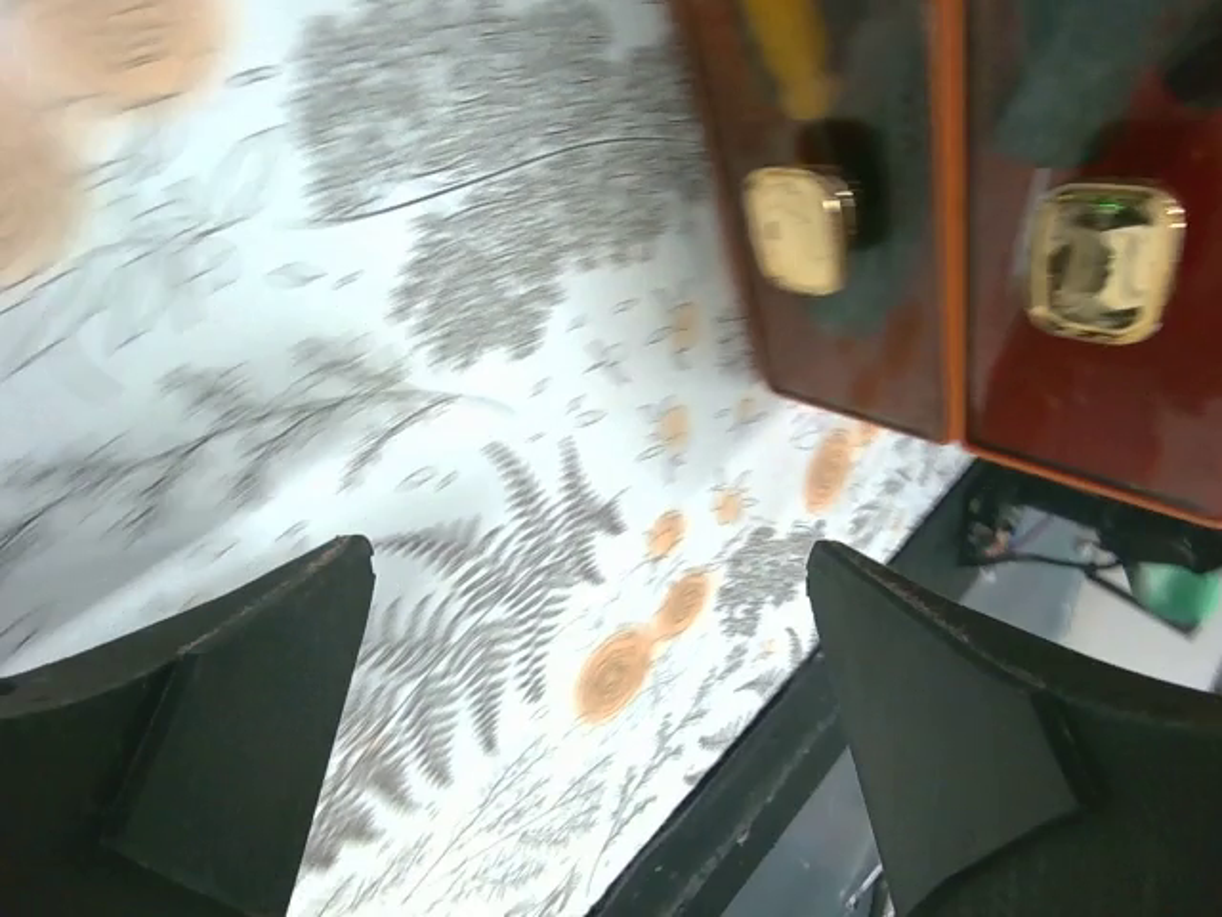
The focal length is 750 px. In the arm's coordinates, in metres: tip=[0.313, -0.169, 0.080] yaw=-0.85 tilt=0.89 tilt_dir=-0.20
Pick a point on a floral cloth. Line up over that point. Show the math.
Floral cloth: pixel (363, 266)
Spot straight below the gripper: (418, 468)
Offset right in the picture ≈ -0.010 m
Offset up in the picture ≈ 0.051 m
Picture right, in the arm's axes = (cos(yaw), sin(yaw)) = (cos(-0.85), sin(-0.85)) = (0.660, -0.751)
Picture up, in the arm's axes = (-sin(yaw), cos(yaw)) = (0.751, 0.660)
Move = offset right × picture right + offset up × picture up = -0.010 × (0.660, -0.751) + 0.051 × (0.751, 0.660) = (0.032, 0.041) m
Target = tip + move = (0.313, -0.169) + (0.032, 0.041) = (0.345, -0.128) m
Length of the move = √(0.032² + 0.041²) = 0.052 m
Lined up before the move (within 0.02 m)? 0.052 ≥ 0.02, so no
